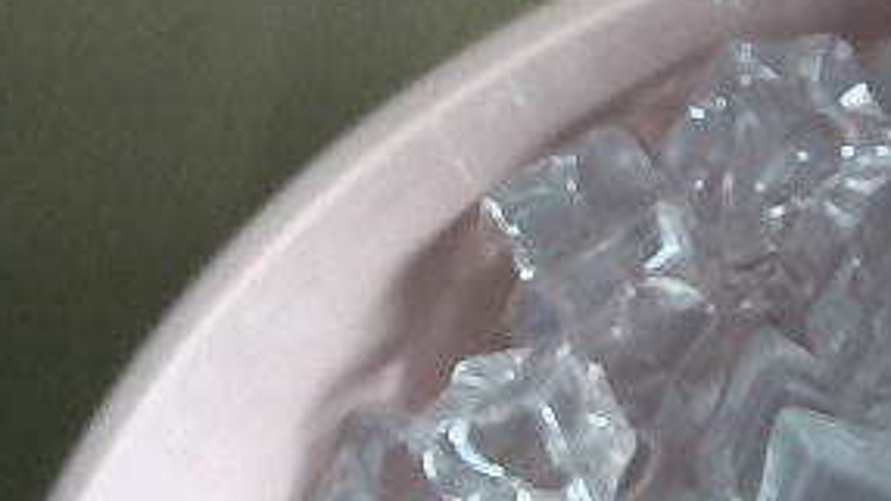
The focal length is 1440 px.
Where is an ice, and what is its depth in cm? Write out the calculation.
Location: (524, 434)
Edges: (443, 491), (611, 402)
Size in pixels = sqrt((611 - 443)**2 + (491 - 402)**2) = 190 px
Real size ~ 2.2 cm
Depth = focal length * real size / size in pixels = 1440 * 2.2 / 190 = 16.7 cm
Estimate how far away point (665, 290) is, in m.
0.168
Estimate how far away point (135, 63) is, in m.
0.216
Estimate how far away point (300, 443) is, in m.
0.169
